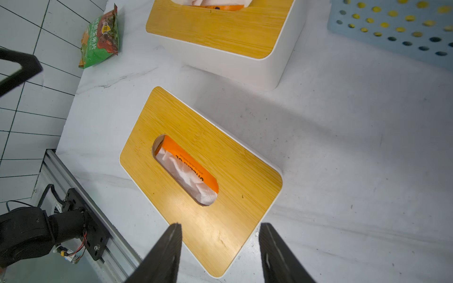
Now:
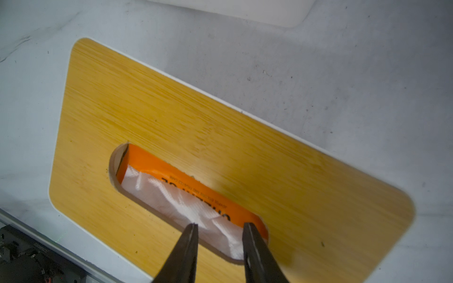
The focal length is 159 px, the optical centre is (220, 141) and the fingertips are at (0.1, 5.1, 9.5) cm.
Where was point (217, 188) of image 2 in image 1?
[199, 161]
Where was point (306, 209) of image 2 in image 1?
[237, 178]
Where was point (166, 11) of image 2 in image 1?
[201, 73]
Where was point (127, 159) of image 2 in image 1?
[162, 144]
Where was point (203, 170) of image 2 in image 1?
[194, 151]
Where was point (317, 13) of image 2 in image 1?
[284, 85]
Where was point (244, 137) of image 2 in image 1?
[214, 137]
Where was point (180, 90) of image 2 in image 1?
[192, 113]
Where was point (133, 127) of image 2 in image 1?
[168, 127]
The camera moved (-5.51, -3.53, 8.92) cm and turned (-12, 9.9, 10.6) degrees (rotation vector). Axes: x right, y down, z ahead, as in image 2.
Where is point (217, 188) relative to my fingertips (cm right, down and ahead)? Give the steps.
Same point in image 1: (199, 161)
Lens distortion: small
Without the rotation = (199, 161) rotated by (12, -9.9, -10.6) degrees = (172, 134)
Parallax in y = 134 − 188 = -54 px
Pixels from centre = 134 − 141 = -7 px
Depth = (focal length × move down − pixels from centre × move ahead) / parallax = (159 × (-3.53) − (-7) × 8.92) / (-54) = (-561.27 − (-62.44)) / (-54) = -498.83 / (-54) = 9.2 cm
Right of the camera = (x − centre x) × depth / focal length = (217 − 220) × 9.2 / 159 = -0.2 cm
Down from the camera = (y − centre y) × depth / focal length = (188 − 141) × 9.2 / 159 = 2.7 cm
From the fingertips = (right, down, depth) − fingertips = (-0.2, 2.7, 9.2) − (0.1, 5.1, 9.5) = (-0.3, -2.4, -0.3) cm
Between the fingers? no
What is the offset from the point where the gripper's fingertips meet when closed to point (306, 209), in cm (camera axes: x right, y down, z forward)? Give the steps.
Same point in image 1: (237, 178)
Lens distortion: small
Without the rotation = (237, 178) rotated by (12, -9.9, -10.6) degrees = (213, 143)
Parallax in x = 213 − 306 = -93 px
Pixels from centre = 213 − 220 = -7 px
Depth = (focal length × move right − pixels from centre × move ahead) / parallax = (159 × (-5.51) − (-7) × 8.92) / (-93) = (-876.09 − (-62.44)) / (-93) = -813.65 / (-93) = 8.7 cm
Right of the camera ≈ 4.7 cm
Down from the camera ≈ 3.5 cm
From the fingertips = (right, down, depth) − fingertips = (4.7, 3.5, 8.7) − (0.1, 5.1, 9.5) = (4.6, -1.6, -0.8) cm
Between the fingers? maybe
